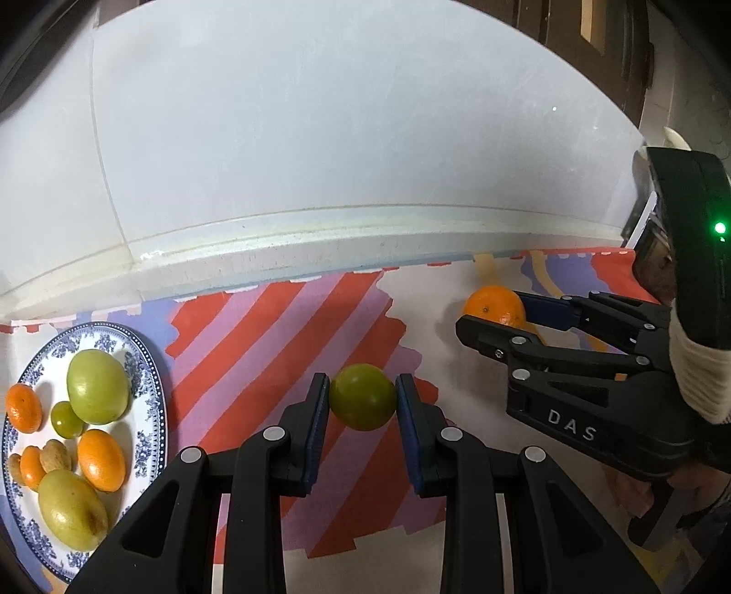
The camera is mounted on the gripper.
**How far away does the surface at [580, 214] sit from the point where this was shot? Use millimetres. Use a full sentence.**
The distance between the lens and the surface at [580, 214] is 286 millimetres.

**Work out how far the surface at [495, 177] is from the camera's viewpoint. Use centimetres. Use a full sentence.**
The surface at [495, 177] lies at roughly 22.0 centimetres from the camera.

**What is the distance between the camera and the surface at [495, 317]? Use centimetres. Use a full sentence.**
The surface at [495, 317] is at a depth of 15.3 centimetres.

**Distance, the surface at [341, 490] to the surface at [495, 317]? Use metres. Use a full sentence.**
The distance from the surface at [341, 490] to the surface at [495, 317] is 0.129 metres.

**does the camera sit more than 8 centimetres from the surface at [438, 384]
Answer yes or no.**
Yes.

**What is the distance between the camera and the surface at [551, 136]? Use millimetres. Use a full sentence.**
The range from the camera to the surface at [551, 136] is 193 millimetres.

